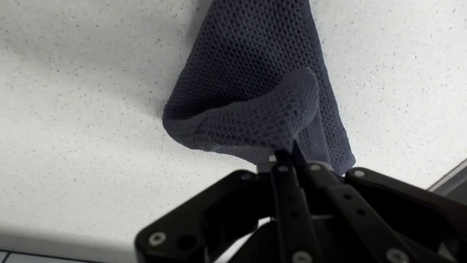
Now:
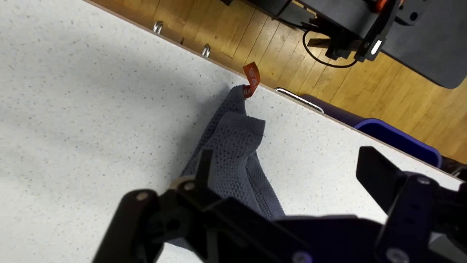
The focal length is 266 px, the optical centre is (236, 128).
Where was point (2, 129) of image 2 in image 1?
out of view
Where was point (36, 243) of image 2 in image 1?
[40, 117]
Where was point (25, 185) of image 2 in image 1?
[2, 39]
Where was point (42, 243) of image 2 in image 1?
[47, 117]
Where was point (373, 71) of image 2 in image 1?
out of view
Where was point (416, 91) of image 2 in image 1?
out of view
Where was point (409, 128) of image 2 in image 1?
out of view
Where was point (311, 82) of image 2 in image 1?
out of view
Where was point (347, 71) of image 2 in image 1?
out of view
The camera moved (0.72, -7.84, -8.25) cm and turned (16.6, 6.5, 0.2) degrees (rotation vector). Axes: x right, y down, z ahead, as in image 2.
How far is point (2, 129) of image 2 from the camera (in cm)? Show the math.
Same point in image 1: out of view, so can't triangulate
Estimated depth ≈ 28.9 cm
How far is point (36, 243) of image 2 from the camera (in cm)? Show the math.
Same point in image 1: (40, 117)
Lens distortion: small
Without the rotation = (40, 117) rotated by (-16.6, -6.5, -0.2) degrees = (-19, 199)
Parallax in x = -19 - 36 = -55 px
Pixels from centre = -19 - 236 = -255 px
Depth = (focal length * move right - pixels from centre * move ahead) / parallax = (266 * 0.72 - (-255) * (-8.25)) / (-55) = (191.52 - 2103.75) / (-55) = -1912.23 / (-55) = 34.8 cm
